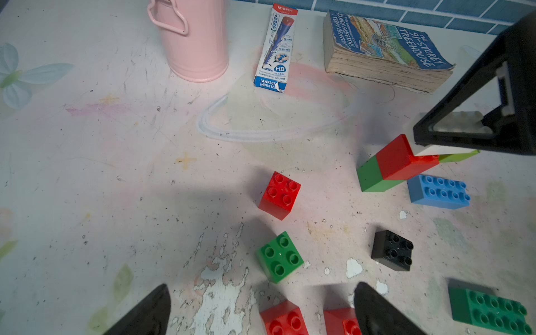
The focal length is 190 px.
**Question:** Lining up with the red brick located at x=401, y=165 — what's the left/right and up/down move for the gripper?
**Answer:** Jog 142 millimeters to the right and 13 millimeters up.

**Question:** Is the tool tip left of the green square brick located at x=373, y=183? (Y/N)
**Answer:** Y.

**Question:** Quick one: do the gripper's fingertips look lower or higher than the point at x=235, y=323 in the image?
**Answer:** In the image, the gripper's fingertips appear higher than the point at x=235, y=323.

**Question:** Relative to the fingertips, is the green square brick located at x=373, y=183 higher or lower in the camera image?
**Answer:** In the camera image, the green square brick located at x=373, y=183 appears higher than the fingertips.

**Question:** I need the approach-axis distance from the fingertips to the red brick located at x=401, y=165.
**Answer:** That'd be 115 millimeters.

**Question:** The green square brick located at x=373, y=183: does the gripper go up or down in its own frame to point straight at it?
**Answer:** For pointing at the green square brick located at x=373, y=183, the required vertical shift in gripper coordinates is down.

